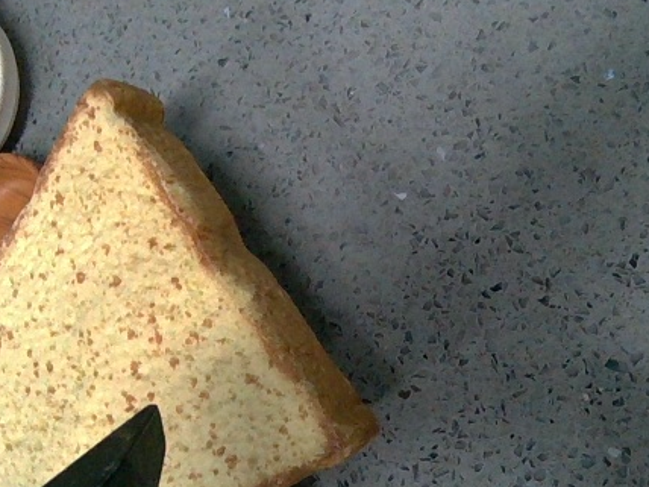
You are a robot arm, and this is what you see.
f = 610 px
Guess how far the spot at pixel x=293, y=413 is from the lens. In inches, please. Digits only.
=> 5.1
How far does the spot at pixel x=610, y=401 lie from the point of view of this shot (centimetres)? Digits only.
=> 13.7
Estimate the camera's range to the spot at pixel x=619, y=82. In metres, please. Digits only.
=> 0.145
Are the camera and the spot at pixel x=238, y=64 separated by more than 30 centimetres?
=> no
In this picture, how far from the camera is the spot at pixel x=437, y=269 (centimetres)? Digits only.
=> 15.8
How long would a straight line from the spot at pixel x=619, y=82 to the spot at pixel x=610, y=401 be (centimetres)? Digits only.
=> 7.6
